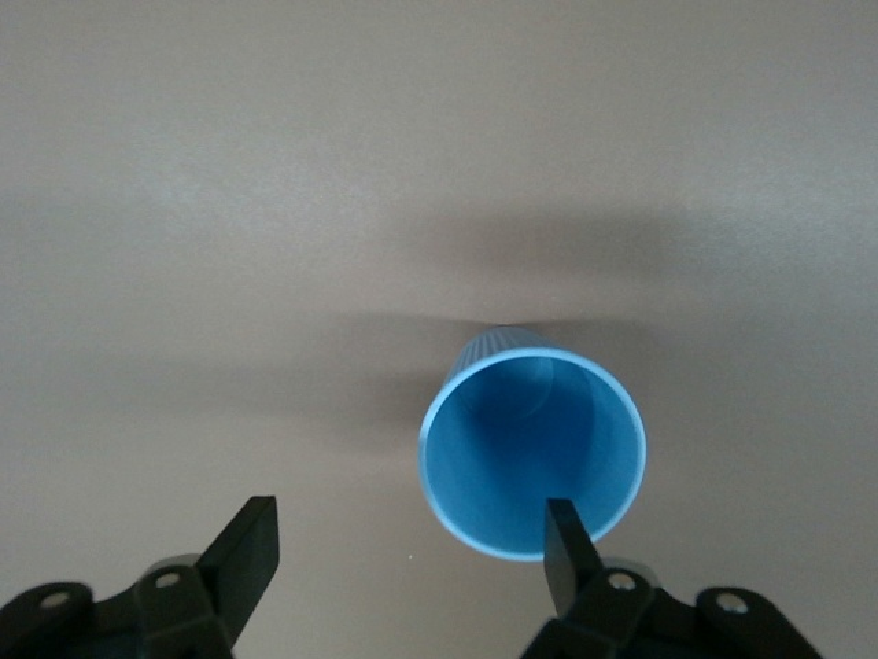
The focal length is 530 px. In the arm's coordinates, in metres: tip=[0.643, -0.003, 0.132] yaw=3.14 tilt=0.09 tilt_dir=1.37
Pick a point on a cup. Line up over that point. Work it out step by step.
Cup: pixel (528, 424)
Spot straight below the gripper: (429, 402)
Error right in the image ≈ 0.054 m
Error up in the image ≈ -0.010 m
Image right, in the arm's axes = (cos(yaw), sin(yaw)) = (cos(3.14), sin(3.14)) = (-1.000, 0.002)
Image up, in the arm's axes = (-sin(yaw), cos(yaw)) = (-0.002, -1.000)
Move = error right × image right + error up × image up = 0.054 × (-1.000, 0.002) + (-0.010) × (-0.002, -1.000) = (-0.054, 0.010) m
New position = tip + move = (0.643, -0.003) + (-0.054, 0.010) = (0.589, 0.007) m
Length of the move = √((-0.054)² + 0.010²) = 0.055 m
Lined up already (within 0.02 m)? 0.055 ≥ 0.02, so no
